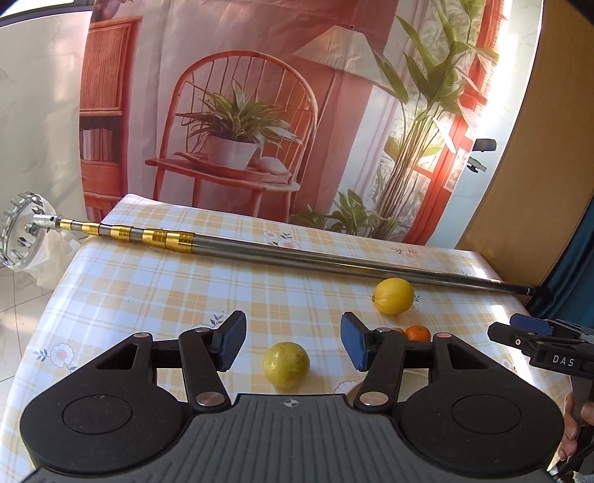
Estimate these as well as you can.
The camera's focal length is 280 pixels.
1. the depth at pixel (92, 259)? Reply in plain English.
Looks like 0.320 m.
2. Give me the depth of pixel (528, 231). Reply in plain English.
Maybe 0.568 m.
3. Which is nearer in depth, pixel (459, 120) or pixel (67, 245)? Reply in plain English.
Pixel (67, 245), I think.
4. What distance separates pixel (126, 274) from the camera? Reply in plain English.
Roughly 0.321 m from the viewpoint.
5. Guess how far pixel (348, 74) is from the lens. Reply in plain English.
Pixel (348, 74) sits about 0.597 m away.
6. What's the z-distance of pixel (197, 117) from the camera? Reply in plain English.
The camera is 0.651 m from pixel (197, 117).
